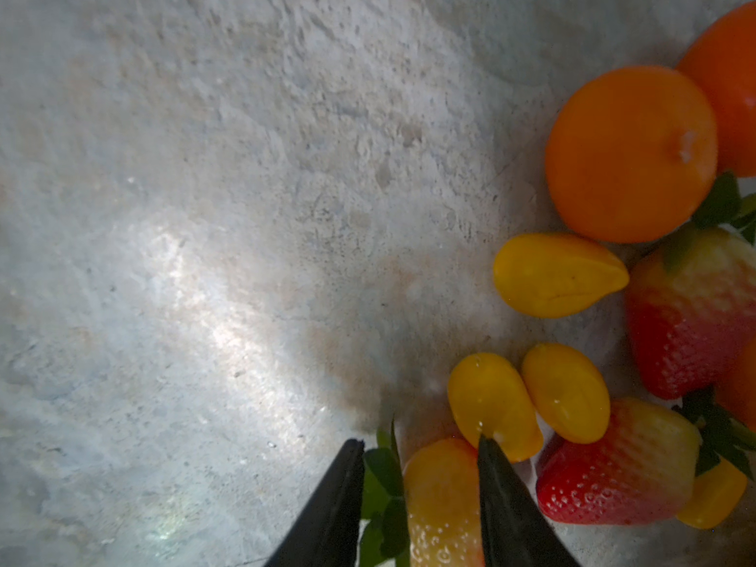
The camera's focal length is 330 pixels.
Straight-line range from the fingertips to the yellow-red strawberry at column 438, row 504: 2 centimeters.
